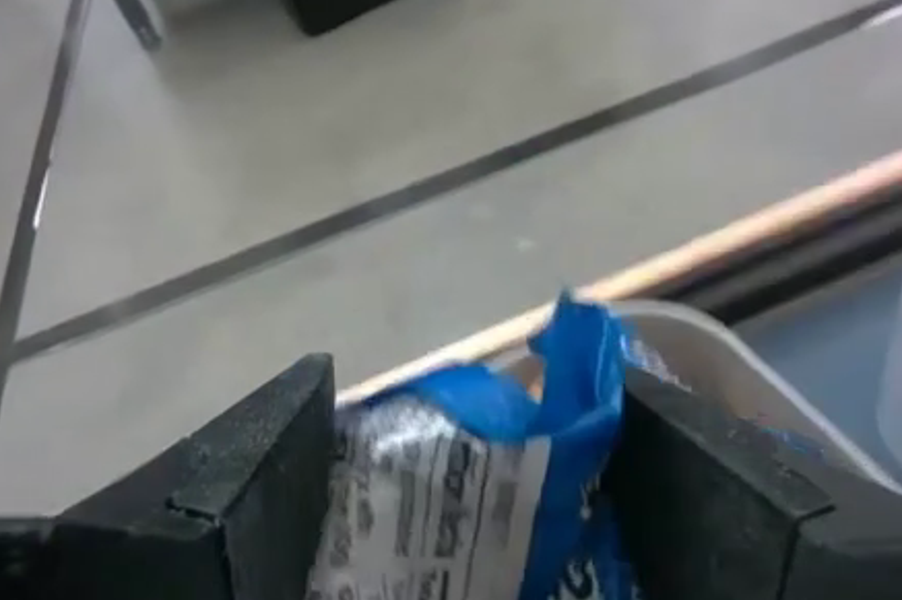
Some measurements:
Query: Straight-line distance, gripper fingertips to the blue-and-silver packet near <488, 477> in mm?
Result: 29 mm
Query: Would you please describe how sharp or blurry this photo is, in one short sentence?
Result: The photo is rather blurry, with soft edges and smeared print.
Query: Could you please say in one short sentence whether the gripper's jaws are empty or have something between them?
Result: The gripper's jaws have a packet between them.
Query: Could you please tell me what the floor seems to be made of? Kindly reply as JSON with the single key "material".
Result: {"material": "tile"}
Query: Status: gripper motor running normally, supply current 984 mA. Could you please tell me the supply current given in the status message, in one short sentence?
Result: The supply current is 984 mA.
